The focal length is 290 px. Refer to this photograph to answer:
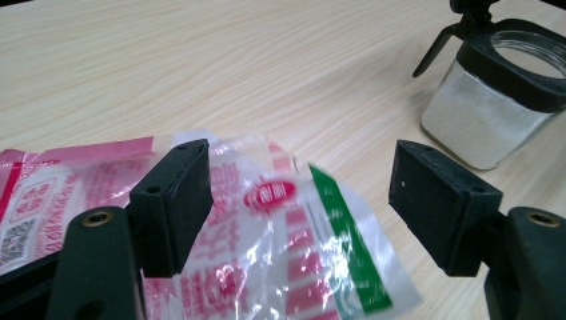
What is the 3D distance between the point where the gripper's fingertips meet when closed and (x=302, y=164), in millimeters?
53

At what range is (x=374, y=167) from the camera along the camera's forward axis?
8.85 inches

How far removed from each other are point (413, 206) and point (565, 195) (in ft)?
0.708

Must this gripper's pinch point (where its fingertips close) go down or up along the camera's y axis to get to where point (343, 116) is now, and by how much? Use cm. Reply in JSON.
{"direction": "up", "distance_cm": 4.5}

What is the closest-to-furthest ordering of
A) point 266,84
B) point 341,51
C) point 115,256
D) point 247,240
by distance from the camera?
point 115,256, point 247,240, point 266,84, point 341,51

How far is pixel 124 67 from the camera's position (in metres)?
0.282

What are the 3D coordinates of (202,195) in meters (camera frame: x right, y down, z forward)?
(-0.026, 0.012, 0.093)

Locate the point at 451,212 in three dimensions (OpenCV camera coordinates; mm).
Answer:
(44, 14, 75)

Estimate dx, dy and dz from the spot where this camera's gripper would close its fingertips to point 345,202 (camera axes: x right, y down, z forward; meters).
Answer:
(0.022, 0.015, 0.035)

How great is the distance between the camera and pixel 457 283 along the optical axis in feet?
0.574

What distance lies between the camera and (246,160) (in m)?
0.176

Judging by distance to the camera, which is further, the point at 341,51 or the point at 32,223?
the point at 341,51

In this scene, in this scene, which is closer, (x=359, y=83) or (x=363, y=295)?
(x=363, y=295)

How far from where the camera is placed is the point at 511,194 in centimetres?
21.7

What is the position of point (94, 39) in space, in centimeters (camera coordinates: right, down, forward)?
(-20.2, -12.9, 30.8)

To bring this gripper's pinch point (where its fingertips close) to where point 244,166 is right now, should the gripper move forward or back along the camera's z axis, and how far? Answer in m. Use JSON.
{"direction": "forward", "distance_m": 0.062}

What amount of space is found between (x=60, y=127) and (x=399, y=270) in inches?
10.36

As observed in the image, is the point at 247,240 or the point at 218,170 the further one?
the point at 218,170

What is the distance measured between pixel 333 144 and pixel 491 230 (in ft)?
0.553

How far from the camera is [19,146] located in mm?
218

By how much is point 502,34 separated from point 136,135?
0.928 ft

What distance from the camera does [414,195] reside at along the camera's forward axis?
0.299 ft

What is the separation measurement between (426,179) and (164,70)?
0.270 meters

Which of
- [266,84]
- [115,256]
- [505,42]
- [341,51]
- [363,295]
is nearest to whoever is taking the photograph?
[115,256]

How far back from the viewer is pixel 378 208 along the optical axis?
0.666 ft

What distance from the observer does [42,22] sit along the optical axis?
0.321 metres

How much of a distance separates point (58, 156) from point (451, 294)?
267 mm
